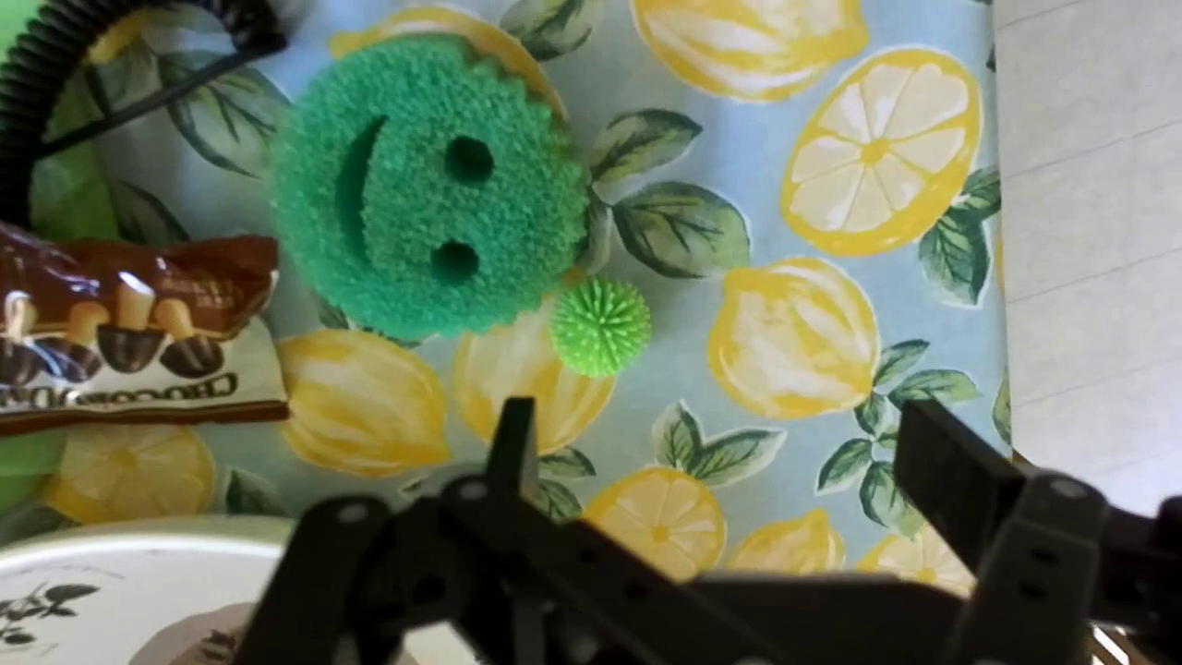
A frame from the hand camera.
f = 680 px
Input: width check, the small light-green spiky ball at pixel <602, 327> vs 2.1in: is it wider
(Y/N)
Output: N
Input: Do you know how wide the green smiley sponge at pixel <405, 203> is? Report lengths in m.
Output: 0.096
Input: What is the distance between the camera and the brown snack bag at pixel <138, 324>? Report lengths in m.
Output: 0.235
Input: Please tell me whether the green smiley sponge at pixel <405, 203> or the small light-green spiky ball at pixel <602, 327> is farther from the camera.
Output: small light-green spiky ball
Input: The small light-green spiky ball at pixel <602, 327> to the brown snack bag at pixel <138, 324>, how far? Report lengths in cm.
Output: 16.2
